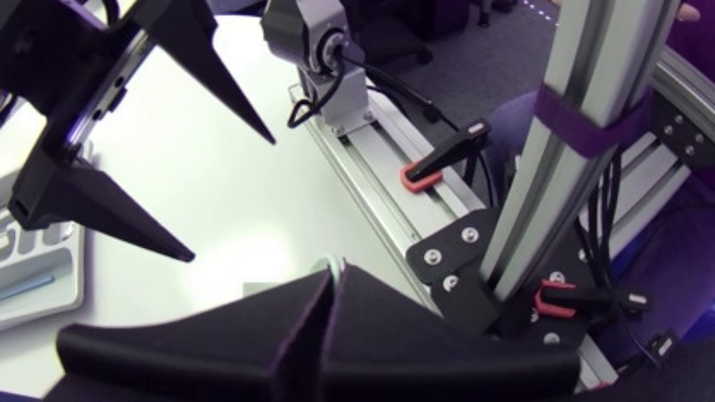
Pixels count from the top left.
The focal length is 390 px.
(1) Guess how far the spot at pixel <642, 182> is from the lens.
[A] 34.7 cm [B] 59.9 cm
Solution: [A]
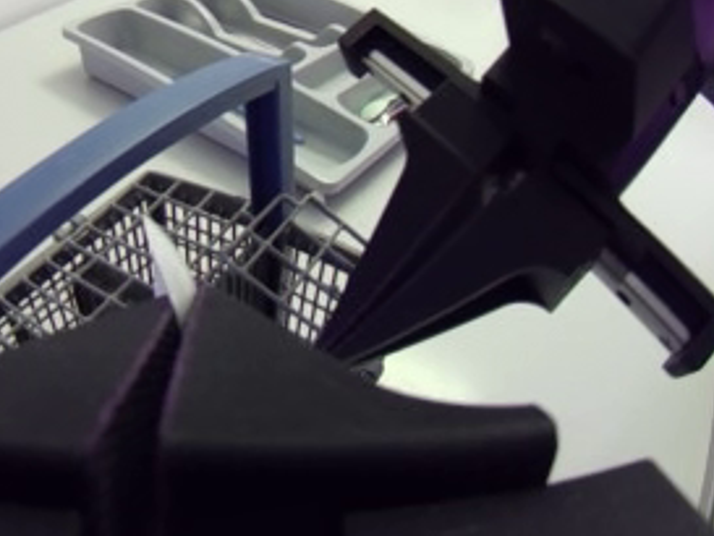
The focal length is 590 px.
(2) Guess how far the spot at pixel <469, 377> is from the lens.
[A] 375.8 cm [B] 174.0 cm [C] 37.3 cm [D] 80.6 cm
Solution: [C]
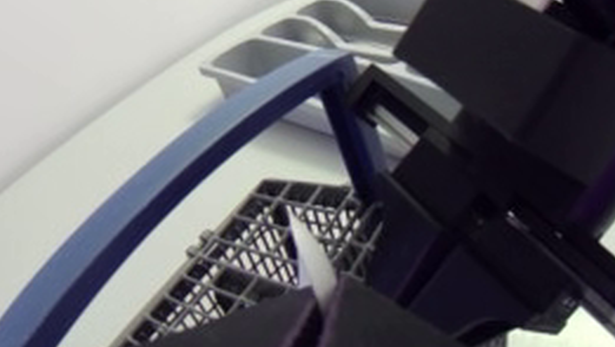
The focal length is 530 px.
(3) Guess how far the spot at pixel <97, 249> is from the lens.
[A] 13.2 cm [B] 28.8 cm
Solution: [A]
